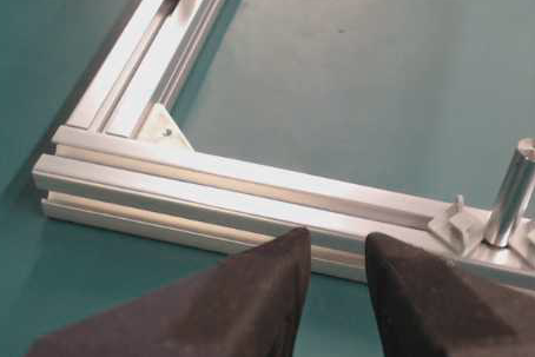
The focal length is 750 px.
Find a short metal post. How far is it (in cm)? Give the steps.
Location: (533, 153)
Edge pixels: (501, 186), (529, 198)
Span in the image = √((529 - 501)² + (198 - 186)²) = 30 px
Physical span ≈ 1.1 cm
Depth = focal length × physical span / span in the image = 750 × 1.1 / 30 = 27.5 cm
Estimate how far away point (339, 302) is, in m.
0.318
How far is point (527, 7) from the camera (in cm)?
47.2
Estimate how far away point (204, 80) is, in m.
0.402
